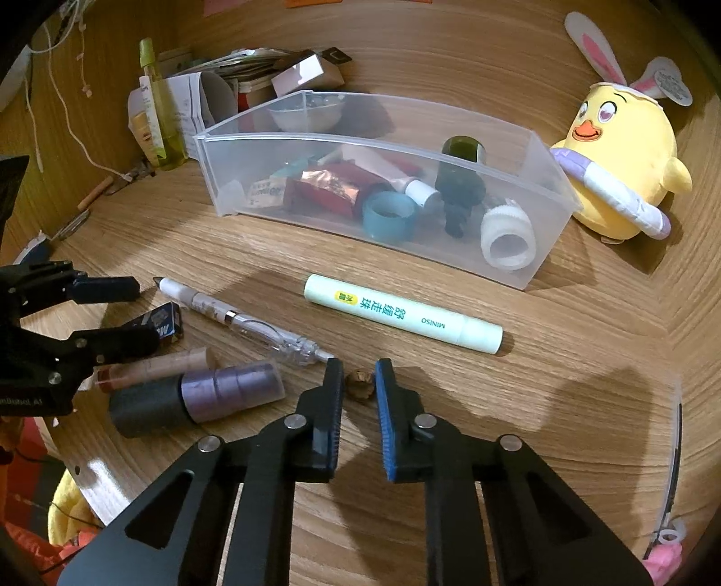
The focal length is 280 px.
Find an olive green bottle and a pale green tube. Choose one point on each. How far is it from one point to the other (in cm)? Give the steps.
Olive green bottle: at (169, 145), depth ≈ 28.9 cm
Pale green tube: at (404, 314), depth ≈ 13.6 cm
Gap across the image ≈ 37.1 cm
Depth gap = 28.9 - 13.6 = 15.3 cm
Straight-line distance = √(gap across the image² + depth gap²) = √(37.1² + 15.3²) = 40.1 cm
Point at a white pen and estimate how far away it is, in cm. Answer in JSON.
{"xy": [296, 349], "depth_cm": 13.0}
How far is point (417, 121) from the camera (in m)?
0.24
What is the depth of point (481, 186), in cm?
12.3
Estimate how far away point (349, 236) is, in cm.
19.3
